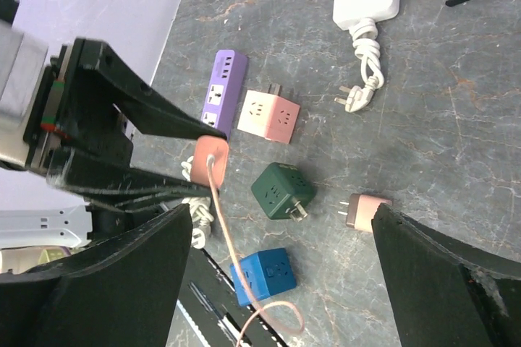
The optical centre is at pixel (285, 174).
Prompt: In m, what are the coordinates of the purple power strip in a camera-aligned frame (x right, y down, z forward) whose origin is the gripper's fingertip point?
Response: (-0.090, -0.206, 0.371)

Prompt: Position of the plug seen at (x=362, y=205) w.r.t. the fingertips, camera axes x right, y down, z forward, in m.
Response: (0.091, 0.019, 0.212)

